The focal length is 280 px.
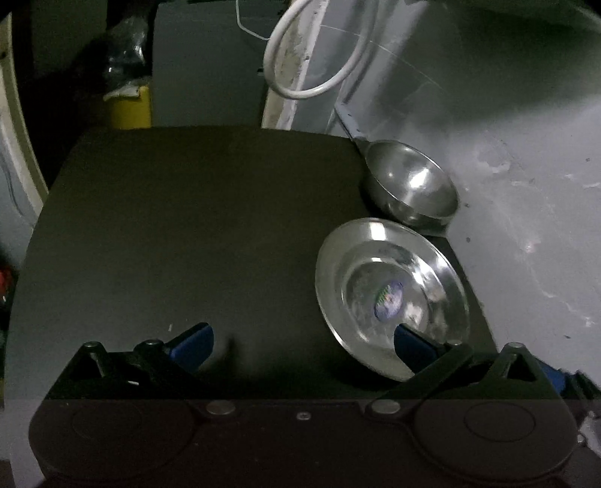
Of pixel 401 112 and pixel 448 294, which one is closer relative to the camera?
pixel 448 294

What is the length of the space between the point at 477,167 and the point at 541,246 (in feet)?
0.397

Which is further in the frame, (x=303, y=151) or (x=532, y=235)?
(x=303, y=151)

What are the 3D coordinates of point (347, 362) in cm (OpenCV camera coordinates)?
(3.1, 8.0, 20.8)

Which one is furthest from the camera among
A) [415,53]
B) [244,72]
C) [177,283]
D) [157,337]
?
[244,72]

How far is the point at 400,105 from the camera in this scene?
38.9 cm

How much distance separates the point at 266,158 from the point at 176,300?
203 millimetres

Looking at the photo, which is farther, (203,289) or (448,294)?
(448,294)

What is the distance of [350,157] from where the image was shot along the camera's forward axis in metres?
0.373

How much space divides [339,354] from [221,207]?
0.173 m

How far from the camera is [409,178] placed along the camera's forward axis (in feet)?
1.044

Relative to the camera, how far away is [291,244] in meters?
0.260

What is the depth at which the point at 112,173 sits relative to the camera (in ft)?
0.812

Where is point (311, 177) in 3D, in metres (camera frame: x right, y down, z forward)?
(0.004, -0.097, 0.323)

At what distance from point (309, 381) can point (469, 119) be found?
1.101ft

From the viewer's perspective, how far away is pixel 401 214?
268mm

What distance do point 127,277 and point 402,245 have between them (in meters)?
0.253

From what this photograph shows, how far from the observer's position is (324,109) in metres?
0.598

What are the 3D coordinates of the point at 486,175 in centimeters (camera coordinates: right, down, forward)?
(20.4, -9.7, 26.6)

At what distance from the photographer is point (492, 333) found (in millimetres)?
267

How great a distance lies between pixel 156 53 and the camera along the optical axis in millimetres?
622

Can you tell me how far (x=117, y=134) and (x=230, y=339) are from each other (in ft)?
1.022

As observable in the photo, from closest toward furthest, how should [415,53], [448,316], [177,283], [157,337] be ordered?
[157,337]
[177,283]
[448,316]
[415,53]
